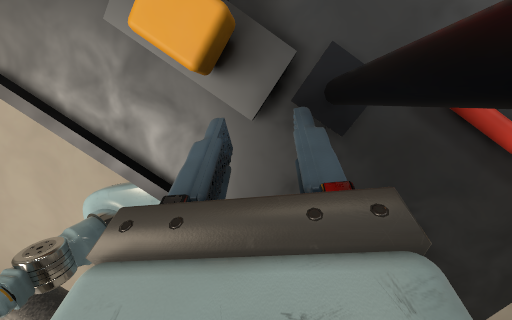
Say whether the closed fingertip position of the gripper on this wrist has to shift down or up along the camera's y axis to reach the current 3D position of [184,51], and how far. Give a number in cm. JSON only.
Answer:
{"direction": "up", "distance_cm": 5.4}

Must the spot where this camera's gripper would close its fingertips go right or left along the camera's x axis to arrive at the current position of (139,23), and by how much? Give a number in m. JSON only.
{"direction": "left", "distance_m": 0.084}

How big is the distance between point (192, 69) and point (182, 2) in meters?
0.041

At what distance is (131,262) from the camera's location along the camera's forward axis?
0.059m

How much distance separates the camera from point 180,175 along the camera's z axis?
101mm

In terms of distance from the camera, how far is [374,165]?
0.679 feet

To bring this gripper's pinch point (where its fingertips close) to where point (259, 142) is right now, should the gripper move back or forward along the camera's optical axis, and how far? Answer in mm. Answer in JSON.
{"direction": "forward", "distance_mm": 62}

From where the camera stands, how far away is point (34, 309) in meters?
0.760

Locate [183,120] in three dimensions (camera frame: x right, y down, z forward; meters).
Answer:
(-0.076, -0.041, 0.216)

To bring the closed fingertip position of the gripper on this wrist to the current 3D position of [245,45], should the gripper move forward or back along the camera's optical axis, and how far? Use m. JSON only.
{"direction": "forward", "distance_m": 0.026}

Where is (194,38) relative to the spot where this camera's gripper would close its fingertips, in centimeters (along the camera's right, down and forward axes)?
(-4.6, -6.1, -1.0)

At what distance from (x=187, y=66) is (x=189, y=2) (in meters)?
0.039

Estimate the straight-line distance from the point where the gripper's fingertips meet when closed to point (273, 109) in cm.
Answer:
6.0

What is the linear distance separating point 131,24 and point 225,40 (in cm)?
6.5

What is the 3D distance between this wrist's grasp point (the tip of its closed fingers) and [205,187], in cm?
7.3

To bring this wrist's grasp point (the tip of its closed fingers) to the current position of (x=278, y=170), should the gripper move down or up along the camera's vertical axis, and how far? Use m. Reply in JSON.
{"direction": "down", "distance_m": 0.033}

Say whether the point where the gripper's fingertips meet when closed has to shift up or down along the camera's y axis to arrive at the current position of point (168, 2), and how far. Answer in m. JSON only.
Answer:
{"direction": "up", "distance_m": 0.083}

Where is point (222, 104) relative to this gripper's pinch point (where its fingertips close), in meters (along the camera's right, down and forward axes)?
(-0.037, -0.034, 0.056)

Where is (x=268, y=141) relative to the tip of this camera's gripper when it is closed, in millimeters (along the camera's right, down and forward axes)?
(9, 3, 61)

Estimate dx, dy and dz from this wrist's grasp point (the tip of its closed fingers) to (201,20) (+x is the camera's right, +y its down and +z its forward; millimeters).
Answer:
(-40, -71, -14)
